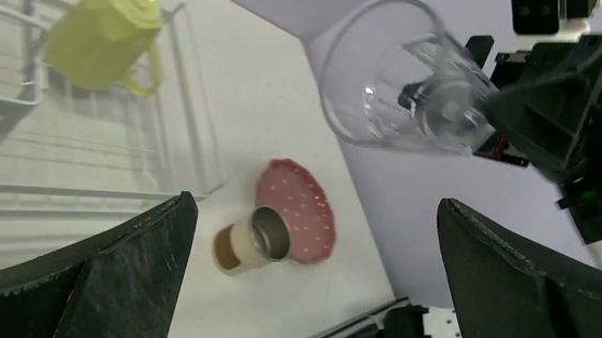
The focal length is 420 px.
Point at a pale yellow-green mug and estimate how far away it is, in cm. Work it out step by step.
Position in the image: (97, 41)
Opposite edges: (47, 38), (155, 38)
Span in the image = 155 − 47 = 108 px
True span ≈ 11.1 cm
Depth = focal length × true span ÷ span in the image = 420 × 11.1 ÷ 108 = 43.2 cm
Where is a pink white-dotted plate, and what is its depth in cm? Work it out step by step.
Position in the image: (286, 189)
Opposite edges: (269, 164), (328, 256)
Span in the image = √((328 − 269)² + (256 − 164)²) = 109 px
True span ≈ 19.4 cm
Depth = focal length × true span ÷ span in the image = 420 × 19.4 ÷ 109 = 74.8 cm
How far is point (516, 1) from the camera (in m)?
0.359
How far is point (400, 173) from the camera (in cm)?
99.3
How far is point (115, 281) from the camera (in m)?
0.096
